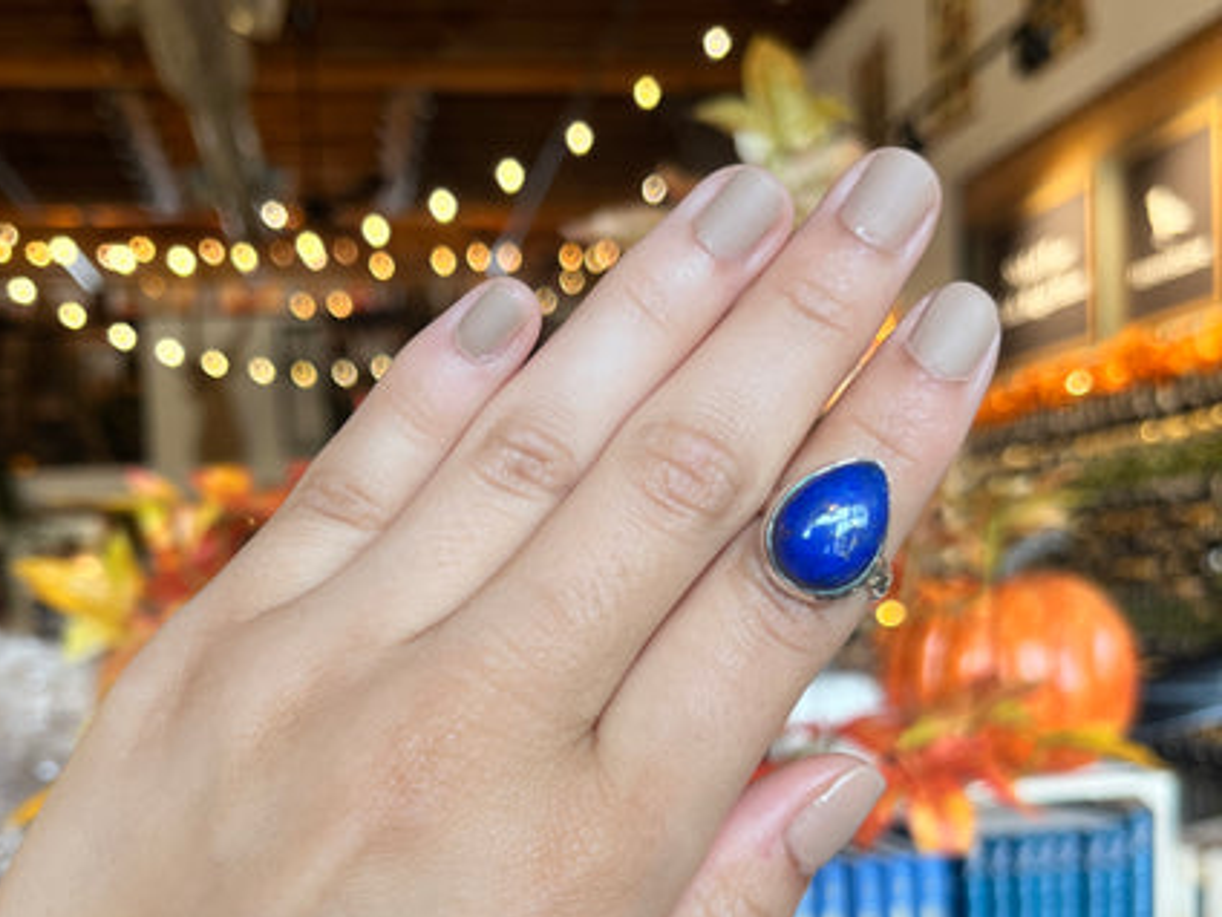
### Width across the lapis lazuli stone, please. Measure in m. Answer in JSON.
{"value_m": 0.015}

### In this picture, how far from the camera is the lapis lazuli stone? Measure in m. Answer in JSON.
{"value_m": 0.285}

